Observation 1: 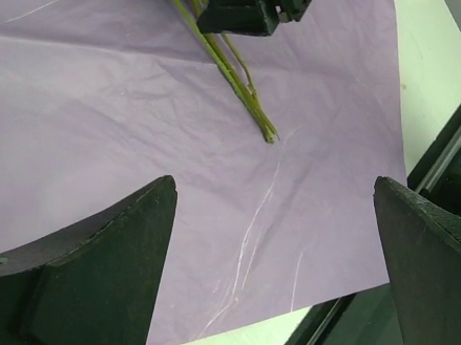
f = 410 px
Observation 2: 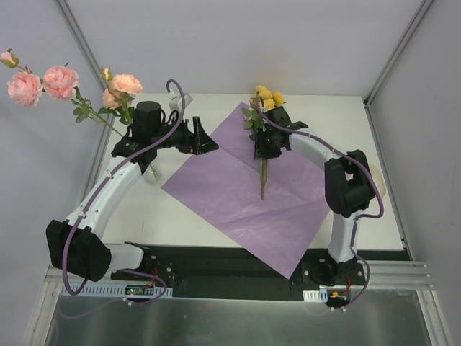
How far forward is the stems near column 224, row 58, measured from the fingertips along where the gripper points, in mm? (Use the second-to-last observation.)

~258 mm

